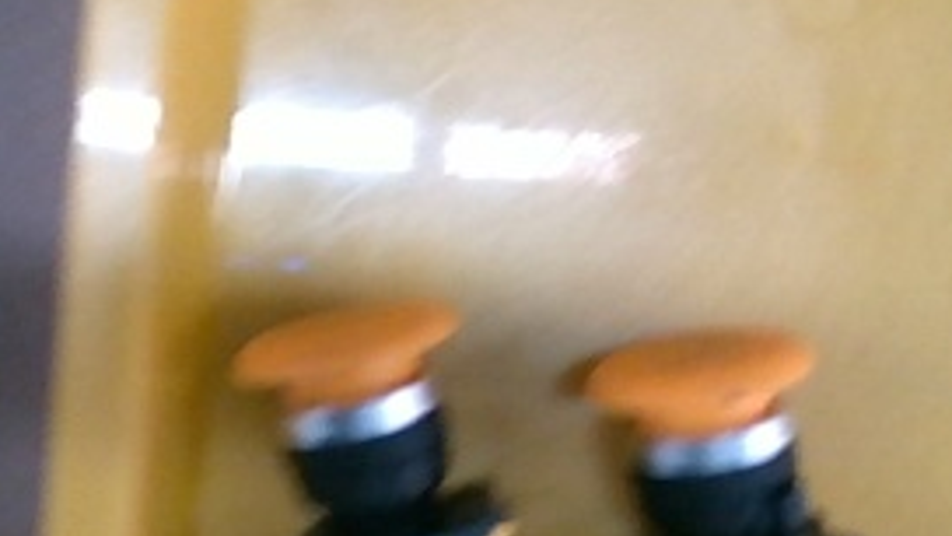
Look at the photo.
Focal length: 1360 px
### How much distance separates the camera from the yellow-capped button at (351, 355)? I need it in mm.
The estimated depth of the yellow-capped button at (351, 355) from the camera is 230 mm.

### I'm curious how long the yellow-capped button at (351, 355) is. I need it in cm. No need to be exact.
The true length of the yellow-capped button at (351, 355), not its pixel size, is 4 cm.

